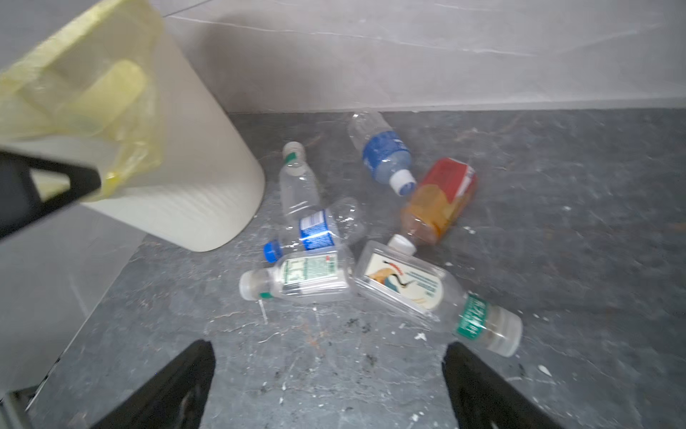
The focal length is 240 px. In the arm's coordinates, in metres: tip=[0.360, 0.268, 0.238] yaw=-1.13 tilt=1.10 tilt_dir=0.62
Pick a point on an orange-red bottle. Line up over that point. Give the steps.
Orange-red bottle: at (441, 197)
Spot straight below the gripper: (390, 375)
Gap right in the image ~ 0.093 m
Gap up in the image ~ 0.167 m
Image right, in the arm's axes = (cos(yaw), sin(yaw)) = (cos(-1.13), sin(-1.13)) = (0.427, -0.904)
Image up, in the arm's axes = (-sin(yaw), cos(yaw)) = (0.904, 0.427)
Move = gap right * image right + gap up * image up = 0.093 * (0.427, -0.904) + 0.167 * (0.904, 0.427) = (0.191, -0.013) m
New position = tip + move = (0.360, 0.268) + (0.191, -0.013) = (0.551, 0.255) m
Distance to move = sqrt(0.191**2 + (-0.013)**2) = 0.191 m
Already lined up (within 0.02 m)? 0.191 >= 0.02, so no
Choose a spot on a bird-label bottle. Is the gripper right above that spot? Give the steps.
Bird-label bottle: at (408, 290)
Spot straight below the gripper: (390, 375)
Gap right in the image ~ 0.035 m
Gap up in the image ~ 0.067 m
Image right, in the arm's axes = (cos(yaw), sin(yaw)) = (cos(-1.13), sin(-1.13)) = (0.427, -0.904)
Image up, in the arm's axes = (-sin(yaw), cos(yaw)) = (0.904, 0.427)
Move = gap right * image right + gap up * image up = 0.035 * (0.427, -0.904) + 0.067 * (0.904, 0.427) = (0.076, -0.003) m
New position = tip + move = (0.360, 0.268) + (0.076, -0.003) = (0.436, 0.265) m
Distance to move = sqrt(0.076**2 + (-0.003)**2) = 0.076 m
Lined up (within 0.02 m)? 0.076 >= 0.02, so no
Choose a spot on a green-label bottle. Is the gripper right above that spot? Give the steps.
Green-label bottle: at (304, 274)
Spot straight below the gripper: (390, 375)
Gap right in the image ~ -0.085 m
Gap up in the image ~ 0.100 m
Image right, in the arm's axes = (cos(yaw), sin(yaw)) = (cos(-1.13), sin(-1.13)) = (0.427, -0.904)
Image up, in the arm's axes = (-sin(yaw), cos(yaw)) = (0.904, 0.427)
Move = gap right * image right + gap up * image up = -0.085 * (0.427, -0.904) + 0.100 * (0.904, 0.427) = (0.054, 0.120) m
New position = tip + move = (0.360, 0.268) + (0.054, 0.120) = (0.414, 0.388) m
Distance to move = sqrt(0.054**2 + 0.120**2) = 0.132 m
Lined up (within 0.02 m)? 0.132 >= 0.02, so no
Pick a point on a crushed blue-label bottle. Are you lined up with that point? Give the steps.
Crushed blue-label bottle: at (319, 230)
Spot straight below the gripper: (390, 375)
Gap right in the image ~ -0.067 m
Gap up in the image ~ 0.158 m
Image right, in the arm's axes = (cos(yaw), sin(yaw)) = (cos(-1.13), sin(-1.13)) = (0.427, -0.904)
Image up, in the arm's axes = (-sin(yaw), cos(yaw)) = (0.904, 0.427)
Move = gap right * image right + gap up * image up = -0.067 * (0.427, -0.904) + 0.158 * (0.904, 0.427) = (0.114, 0.128) m
New position = tip + move = (0.360, 0.268) + (0.114, 0.128) = (0.474, 0.396) m
Distance to move = sqrt(0.114**2 + 0.128**2) = 0.171 m
Lined up (within 0.02 m)? 0.171 >= 0.02, so no
